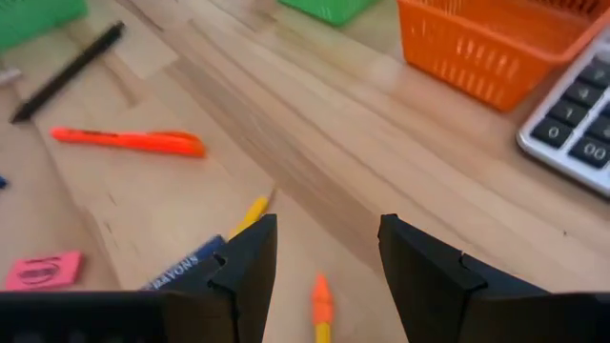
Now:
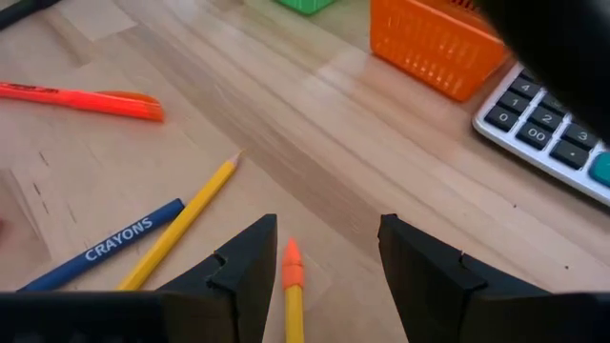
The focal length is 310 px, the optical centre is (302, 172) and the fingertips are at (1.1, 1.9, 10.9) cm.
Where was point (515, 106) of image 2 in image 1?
[569, 117]
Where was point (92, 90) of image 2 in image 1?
[144, 130]
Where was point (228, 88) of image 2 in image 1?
[261, 116]
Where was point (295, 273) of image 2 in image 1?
[325, 311]
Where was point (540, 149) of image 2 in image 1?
[600, 167]
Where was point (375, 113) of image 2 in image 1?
[408, 132]
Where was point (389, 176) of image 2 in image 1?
[421, 203]
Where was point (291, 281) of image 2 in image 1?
[320, 319]
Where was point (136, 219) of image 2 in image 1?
[185, 255]
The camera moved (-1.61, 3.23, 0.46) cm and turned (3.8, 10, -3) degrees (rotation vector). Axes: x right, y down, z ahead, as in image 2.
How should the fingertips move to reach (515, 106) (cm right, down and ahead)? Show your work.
Match in image 1: (569, 117)
Lens distortion: small
With the camera's turn undone = (569, 117) rotated by (-3.8, -10, 3) degrees = (486, 154)
Parallax in y = 154 - 106 = 48 px
Pixels from centre = 154 - 172 = -18 px
Depth = (focal length * move down - pixels from centre * move ahead) / parallax = (310 * 3.23 - (-18) * 0.46) / 48 = (1001.3 - (-8.28)) / 48 = 1009.58 / 48 = 21.0 cm
Right of the camera ~ 14.6 cm
Down from the camera ~ -4.6 cm
From the fingertips = (right, down, depth) - fingertips = (14.6, -4.6, 21.0) - (1.1, 1.9, 10.9) = (13.5, -6.5, 10.1) cm
Between the fingers? no
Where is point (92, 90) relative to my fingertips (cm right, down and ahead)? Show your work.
Match in image 1: (144, 130)
Lens distortion: small
With the camera's turn undone = (144, 130) rotated by (-3.8, -10, 3) degrees = (72, 137)
Parallax in y = 137 - 90 = 47 px
Pixels from centre = 137 - 172 = -35 px
Depth = (focal length * move down - pixels from centre * move ahead) / parallax = (310 * 3.23 - (-35) * 0.46) / 47 = (1001.3 - (-16.1)) / 47 = 1017.4 / 47 = 21.6 cm
Right of the camera ~ -14.7 cm
Down from the camera ~ -5.9 cm
From the fingertips = (right, down, depth) - fingertips = (-14.7, -5.9, 21.6) - (1.1, 1.9, 10.9) = (-15.8, -7.8, 10.7) cm
Between the fingers? no
